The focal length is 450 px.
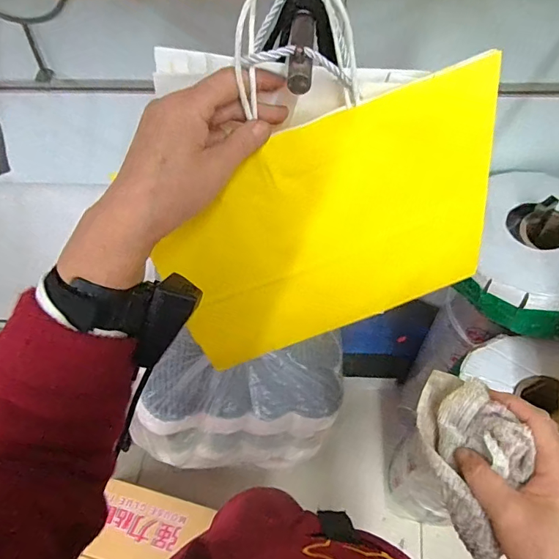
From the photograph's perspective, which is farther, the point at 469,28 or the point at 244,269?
the point at 469,28

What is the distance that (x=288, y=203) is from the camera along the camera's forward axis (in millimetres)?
379

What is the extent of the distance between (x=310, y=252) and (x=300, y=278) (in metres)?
0.034

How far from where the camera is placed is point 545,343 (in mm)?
659

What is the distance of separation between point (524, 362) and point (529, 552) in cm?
42.3

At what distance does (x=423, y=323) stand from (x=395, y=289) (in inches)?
28.72

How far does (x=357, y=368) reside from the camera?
120.3 centimetres

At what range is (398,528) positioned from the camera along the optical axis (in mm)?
1191

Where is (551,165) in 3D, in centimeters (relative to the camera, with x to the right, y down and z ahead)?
(44.0, -18.5, 71.1)

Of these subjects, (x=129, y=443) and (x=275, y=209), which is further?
(x=129, y=443)

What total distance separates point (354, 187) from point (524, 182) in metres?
0.472

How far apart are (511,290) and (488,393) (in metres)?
0.324

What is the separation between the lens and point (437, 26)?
566 millimetres

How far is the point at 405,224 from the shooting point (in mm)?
428

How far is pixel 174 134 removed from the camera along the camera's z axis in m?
0.287

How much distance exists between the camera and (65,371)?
0.294 meters

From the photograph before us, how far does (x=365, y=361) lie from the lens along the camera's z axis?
1.202m

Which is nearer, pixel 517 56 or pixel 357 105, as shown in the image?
pixel 357 105

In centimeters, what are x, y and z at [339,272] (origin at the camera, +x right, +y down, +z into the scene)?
(6.1, -0.6, 45.1)

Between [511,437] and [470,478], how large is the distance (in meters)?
0.044

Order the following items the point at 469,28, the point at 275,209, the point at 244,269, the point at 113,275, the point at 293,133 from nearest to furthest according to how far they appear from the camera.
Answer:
the point at 113,275 < the point at 293,133 < the point at 275,209 < the point at 244,269 < the point at 469,28

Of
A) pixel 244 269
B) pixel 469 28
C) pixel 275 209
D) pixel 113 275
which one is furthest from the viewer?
pixel 469 28

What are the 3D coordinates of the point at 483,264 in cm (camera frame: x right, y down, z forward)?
(29.5, -2.1, 63.5)
